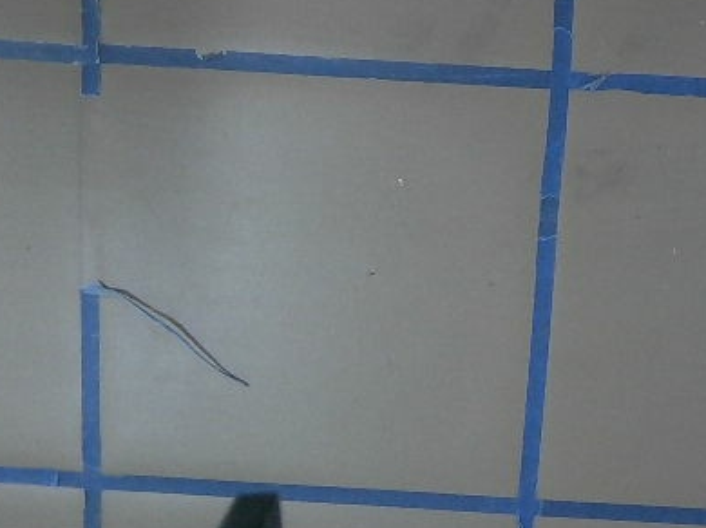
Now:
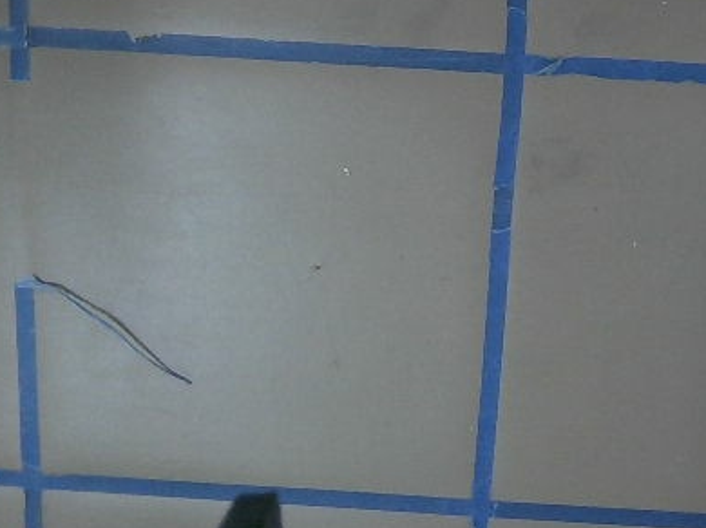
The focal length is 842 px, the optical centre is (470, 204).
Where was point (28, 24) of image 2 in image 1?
[99, 42]
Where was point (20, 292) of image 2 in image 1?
[86, 297]
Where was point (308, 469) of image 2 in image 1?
[360, 469]
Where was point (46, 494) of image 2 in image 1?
[105, 495]
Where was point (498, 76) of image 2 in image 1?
[545, 91]
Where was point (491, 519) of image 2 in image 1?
[537, 518]
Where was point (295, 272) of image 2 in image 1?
[350, 278]
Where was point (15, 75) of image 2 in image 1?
[86, 90]
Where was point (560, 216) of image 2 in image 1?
[603, 224]
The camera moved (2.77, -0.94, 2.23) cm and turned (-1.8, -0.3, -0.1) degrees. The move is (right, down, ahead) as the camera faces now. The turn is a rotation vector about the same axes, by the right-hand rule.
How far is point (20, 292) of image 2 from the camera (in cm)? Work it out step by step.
In image 1: (86, 297)
Lens distortion: small
Corrected for the turn = (86, 297) rotated by (1.8, 0.3, 0.1) degrees = (92, 269)
Parallax in x = 92 − 20 = 72 px
Pixels from centre = 92 − 470 = -378 px
Depth = (focal length × move right − pixels from centre × move ahead) ÷ parallax = (842 × 2.77 − (-378) × 2.23) ÷ 72 = (2332.34 − (-842.94)) ÷ 72 = 3175.28 ÷ 72 = 44.1 cm
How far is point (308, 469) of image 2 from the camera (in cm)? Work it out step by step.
In image 1: (360, 469)
Lens distortion: small
Corrected for the turn = (360, 469) rotated by (1.8, 0.3, 0.1) degrees = (365, 440)
Parallax in x = 365 − 308 = 57 px
Pixels from centre = 365 − 470 = -105 px
Depth = (focal length × move right − pixels from centre × move ahead) ÷ parallax = (842 × 2.77 − (-105) × 2.23) ÷ 57 = (2332.34 − (-234.15)) ÷ 57 = 2566.49 ÷ 57 = 45.0 cm
